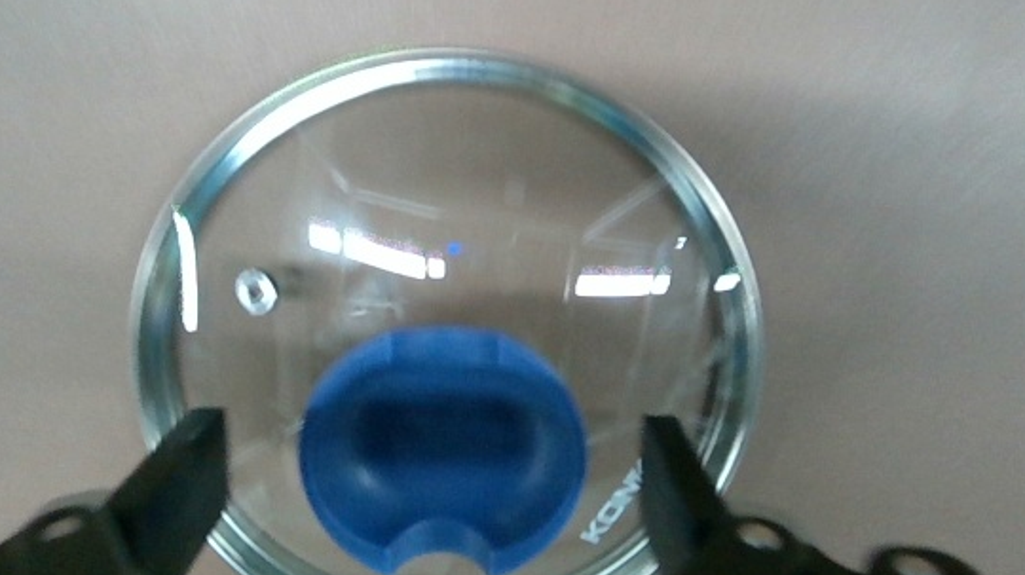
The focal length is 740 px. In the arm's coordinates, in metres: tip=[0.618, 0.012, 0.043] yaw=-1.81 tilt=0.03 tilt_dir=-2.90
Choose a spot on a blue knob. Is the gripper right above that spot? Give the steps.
Blue knob: at (437, 450)
Going straight down, the gripper lands at: (434, 460)
Gap right in the image: about 0.001 m
Gap up in the image: about 0.005 m
Image right, in the arm's axes = (cos(yaw), sin(yaw)) = (cos(-1.81), sin(-1.81)) = (-0.237, -0.972)
Image up, in the arm's axes = (-sin(yaw), cos(yaw)) = (0.972, -0.237)
Move = gap right * image right + gap up * image up = 0.001 * (-0.237, -0.972) + 0.005 * (0.972, -0.237) = (0.005, -0.002) m
Target = tip + move = (0.618, 0.012) + (0.005, -0.002) = (0.623, 0.010) m
Length of the move = sqrt(0.005^2 + (-0.002)^2) = 0.005 m
Lined up (within 0.02 m)? 0.005 < 0.02, so yes
